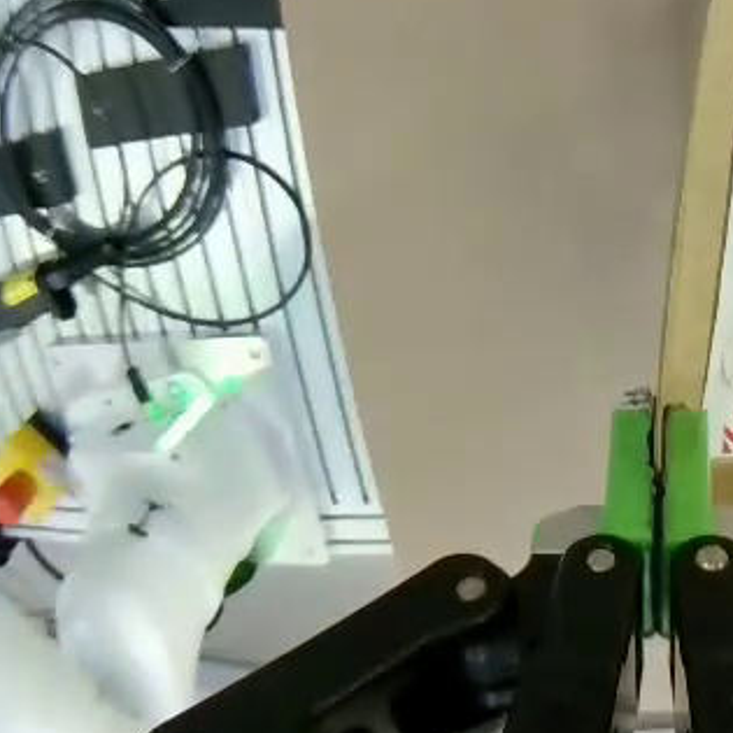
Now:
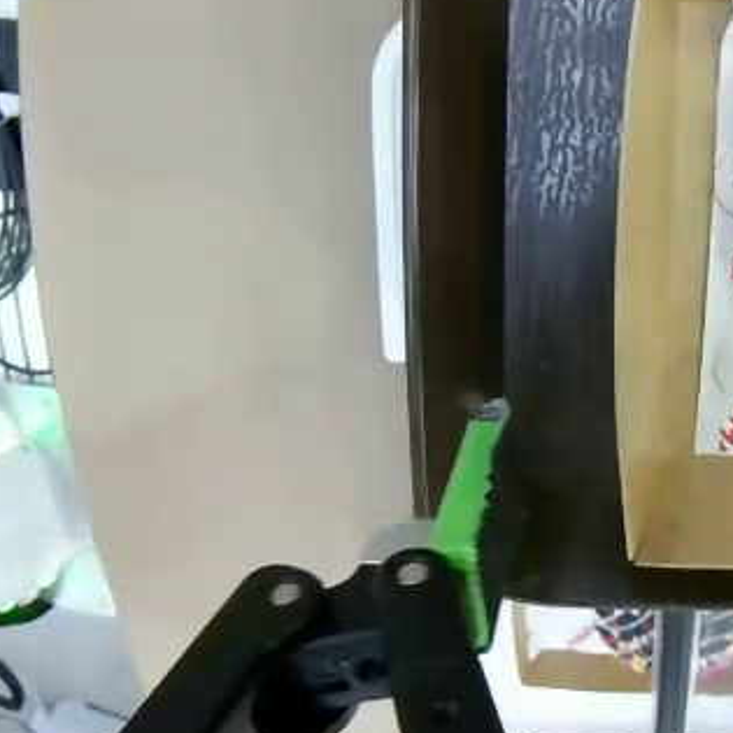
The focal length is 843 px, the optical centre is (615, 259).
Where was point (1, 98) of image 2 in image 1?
[177, 34]
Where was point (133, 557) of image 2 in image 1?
[423, 496]
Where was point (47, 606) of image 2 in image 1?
[254, 566]
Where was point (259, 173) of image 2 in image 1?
[596, 86]
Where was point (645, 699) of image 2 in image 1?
out of view
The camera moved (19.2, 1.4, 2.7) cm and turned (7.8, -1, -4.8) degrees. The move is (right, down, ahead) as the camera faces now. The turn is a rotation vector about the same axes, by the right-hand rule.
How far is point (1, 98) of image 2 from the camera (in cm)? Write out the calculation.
In image 1: (177, 34)
Lens distortion: too large to triangulate
Depth ≈ 53.8 cm
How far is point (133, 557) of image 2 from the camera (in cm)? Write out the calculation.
In image 1: (423, 496)
Lens distortion: too large to triangulate
Depth ≈ 47.9 cm
